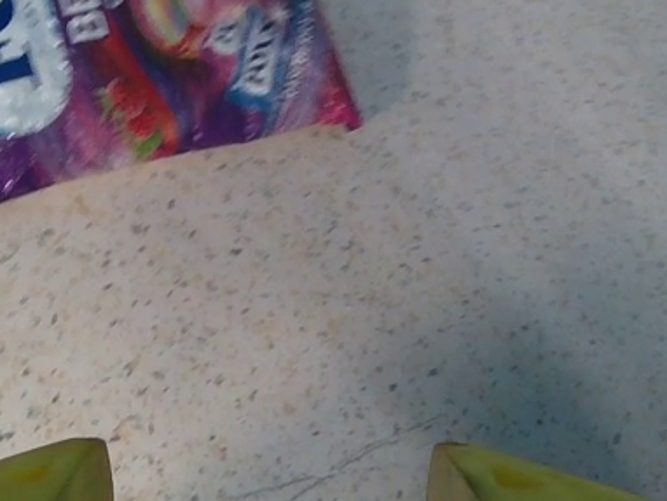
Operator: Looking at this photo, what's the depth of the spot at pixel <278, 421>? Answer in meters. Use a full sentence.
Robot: The spot at pixel <278, 421> appears at a camera distance of 0.242 m.
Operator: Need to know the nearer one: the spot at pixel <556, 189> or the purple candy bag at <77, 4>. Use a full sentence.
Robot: In this photo, of the spot at pixel <556, 189> and the purple candy bag at <77, 4>, the one closer to the camera is the purple candy bag at <77, 4>.
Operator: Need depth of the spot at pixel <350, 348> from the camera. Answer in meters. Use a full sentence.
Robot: Relative to the camera, the spot at pixel <350, 348> sits at a depth of 0.259 m.
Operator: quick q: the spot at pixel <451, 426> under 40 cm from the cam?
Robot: yep
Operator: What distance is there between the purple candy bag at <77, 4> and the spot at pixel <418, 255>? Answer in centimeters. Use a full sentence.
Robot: The purple candy bag at <77, 4> and the spot at pixel <418, 255> are 15.8 cm apart.
